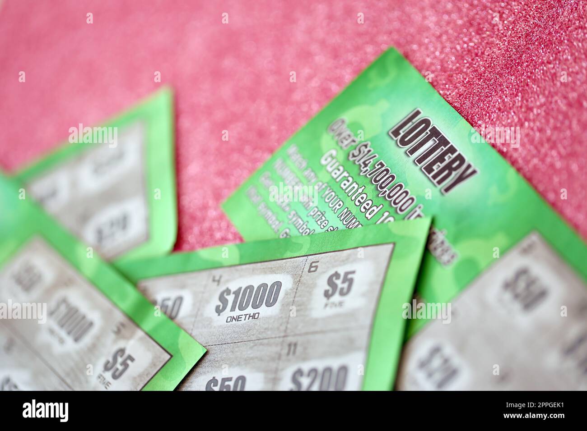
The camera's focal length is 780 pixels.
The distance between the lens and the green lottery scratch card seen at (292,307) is 19.4 cm.
